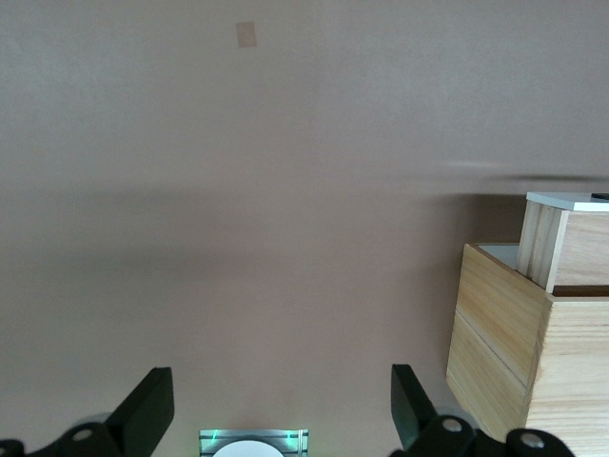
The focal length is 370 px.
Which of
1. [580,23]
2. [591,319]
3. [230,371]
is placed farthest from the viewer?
[230,371]

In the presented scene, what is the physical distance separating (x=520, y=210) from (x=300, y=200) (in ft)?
1.119

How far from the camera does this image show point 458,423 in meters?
0.103

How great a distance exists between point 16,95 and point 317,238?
454 mm

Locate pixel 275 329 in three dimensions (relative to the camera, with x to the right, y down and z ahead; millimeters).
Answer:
(-53, 160, 607)

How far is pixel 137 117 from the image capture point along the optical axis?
0.504 m

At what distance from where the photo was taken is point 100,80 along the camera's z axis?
489mm

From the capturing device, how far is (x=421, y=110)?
0.518m

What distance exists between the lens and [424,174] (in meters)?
0.545

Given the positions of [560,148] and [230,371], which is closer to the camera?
[560,148]

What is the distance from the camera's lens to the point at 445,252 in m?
0.582

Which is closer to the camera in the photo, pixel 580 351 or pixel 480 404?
pixel 580 351

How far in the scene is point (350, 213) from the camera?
0.557m

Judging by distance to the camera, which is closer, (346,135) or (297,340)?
(346,135)

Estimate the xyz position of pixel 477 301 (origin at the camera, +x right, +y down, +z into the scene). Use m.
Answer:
(0.251, 0.102, 0.543)

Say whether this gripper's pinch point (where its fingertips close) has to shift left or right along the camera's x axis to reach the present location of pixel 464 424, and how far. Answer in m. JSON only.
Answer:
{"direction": "right", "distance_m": 0.055}

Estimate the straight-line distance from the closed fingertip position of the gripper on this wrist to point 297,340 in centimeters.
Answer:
46.5

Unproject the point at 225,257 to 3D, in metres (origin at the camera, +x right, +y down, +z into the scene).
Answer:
(-0.127, 0.038, 0.567)

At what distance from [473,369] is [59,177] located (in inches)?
26.31

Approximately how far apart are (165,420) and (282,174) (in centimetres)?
42.3

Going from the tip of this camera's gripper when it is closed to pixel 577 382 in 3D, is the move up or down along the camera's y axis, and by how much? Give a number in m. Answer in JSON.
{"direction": "down", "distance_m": 0.111}

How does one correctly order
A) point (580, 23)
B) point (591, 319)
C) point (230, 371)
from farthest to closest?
point (230, 371)
point (580, 23)
point (591, 319)

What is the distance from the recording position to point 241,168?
1.739 feet

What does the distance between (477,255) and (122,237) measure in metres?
0.530

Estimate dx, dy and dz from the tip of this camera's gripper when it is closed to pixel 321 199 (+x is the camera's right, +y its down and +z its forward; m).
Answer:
(0.031, -0.111, 0.384)

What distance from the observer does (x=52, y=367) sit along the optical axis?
23.97 inches

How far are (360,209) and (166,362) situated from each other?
1.340 feet
